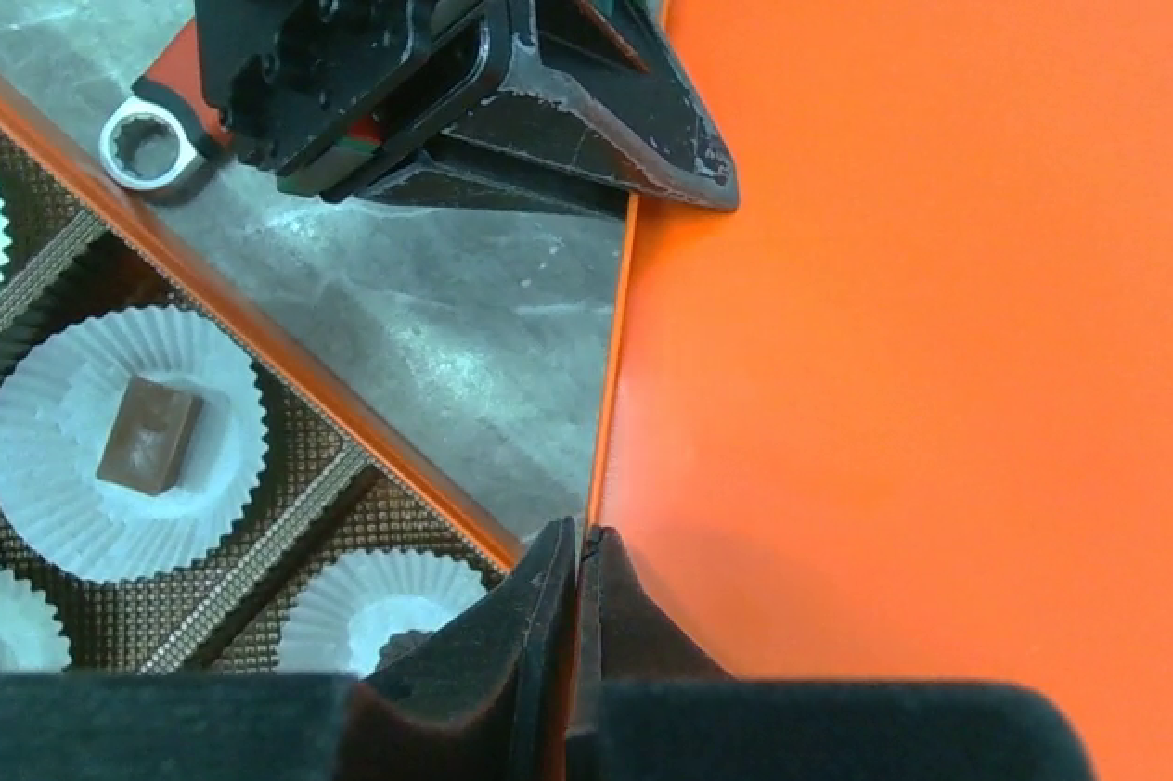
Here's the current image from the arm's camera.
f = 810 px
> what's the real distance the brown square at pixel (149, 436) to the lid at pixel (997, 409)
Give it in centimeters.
25.2
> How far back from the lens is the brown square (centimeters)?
26.3
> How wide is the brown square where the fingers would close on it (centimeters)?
2.4
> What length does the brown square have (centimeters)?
3.5
